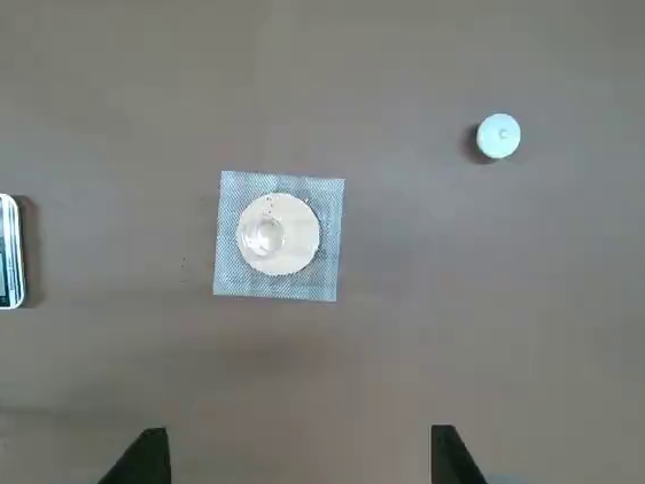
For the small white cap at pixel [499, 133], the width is 51 mm.
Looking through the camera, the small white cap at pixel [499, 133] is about 529 mm away.
